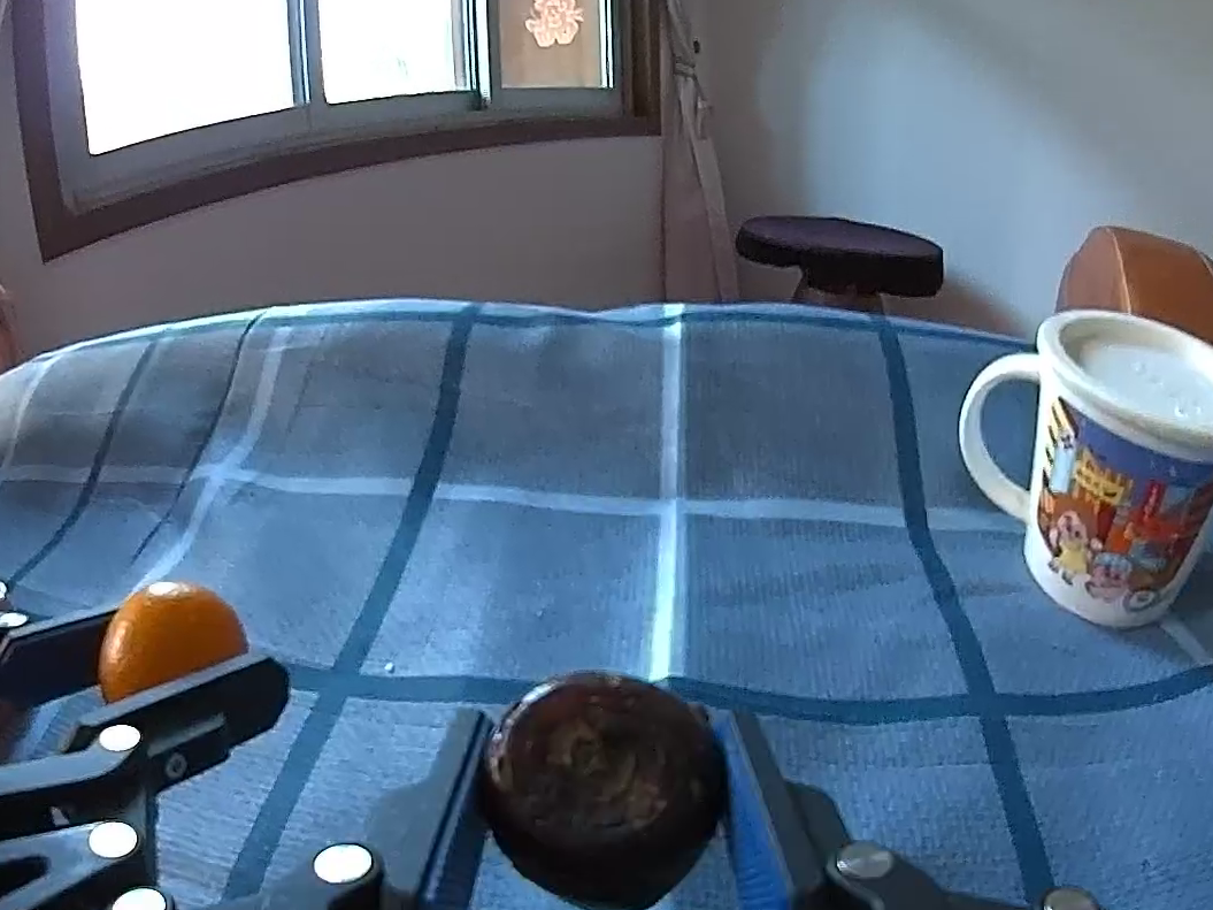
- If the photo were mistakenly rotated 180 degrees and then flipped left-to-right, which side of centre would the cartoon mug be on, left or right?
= right
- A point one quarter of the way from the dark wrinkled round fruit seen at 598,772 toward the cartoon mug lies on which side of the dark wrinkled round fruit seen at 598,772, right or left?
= right
